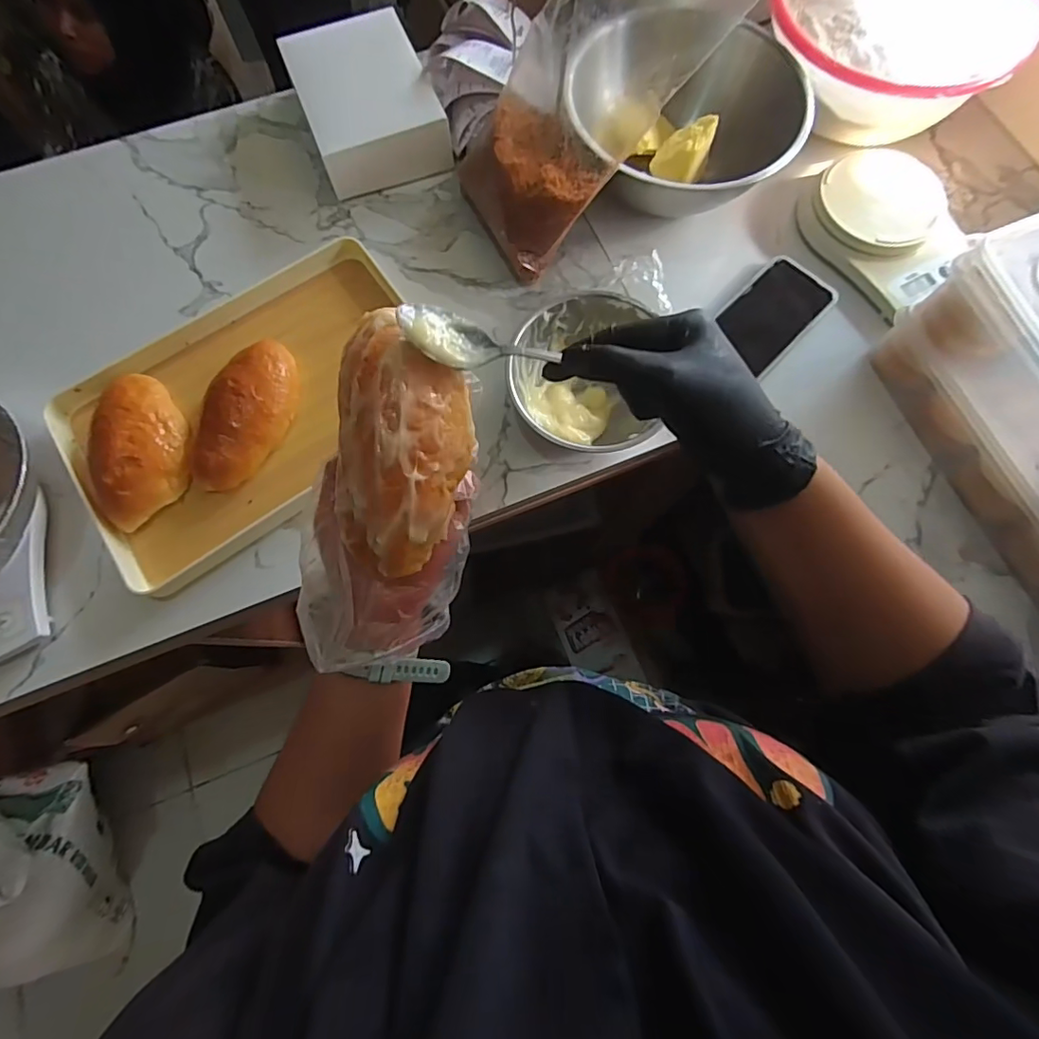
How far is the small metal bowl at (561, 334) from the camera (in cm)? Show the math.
Edge pixels: (583, 292), (583, 454)
True size ≈ 15.6 cm
Apparent size = 454 - 292 = 162 px
Focal length ≈ 530 px
Distance from the camera = focal length × true size / apparent size = 530 × 15.6 / 162 = 51.0 cm
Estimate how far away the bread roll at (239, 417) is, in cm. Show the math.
Edge pixels: (273, 340), (215, 494)
True size ≈ 15.9 cm
Apparent size = √((273 - 215)² + (494 - 340)²) = 165 px
Distance from the camera = focal length × true size / apparent size = 530 × 15.9 / 165 = 51.1 cm
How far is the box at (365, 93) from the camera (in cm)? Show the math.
Edge pixels: (338, 22), (401, 186)
True size ≈ 20.5 cm
Apparent size = √((401 - 338)² + (186 - 22)²) = 176 px
Distance from the camera = focal length × true size / apparent size = 530 × 20.5 / 176 = 61.7 cm
